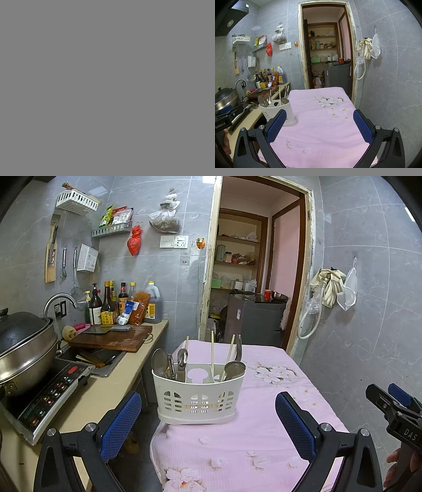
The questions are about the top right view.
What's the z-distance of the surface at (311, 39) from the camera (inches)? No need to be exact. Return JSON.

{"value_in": 77}

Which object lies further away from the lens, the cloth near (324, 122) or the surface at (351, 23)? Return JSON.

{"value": "surface at (351, 23)"}

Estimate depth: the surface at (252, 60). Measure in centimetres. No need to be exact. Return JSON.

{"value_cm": 77}

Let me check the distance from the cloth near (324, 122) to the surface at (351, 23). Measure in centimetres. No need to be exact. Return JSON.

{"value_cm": 123}

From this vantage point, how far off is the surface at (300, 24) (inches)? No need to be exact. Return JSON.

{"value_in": 31}

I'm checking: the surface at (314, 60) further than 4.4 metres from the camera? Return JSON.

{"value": false}

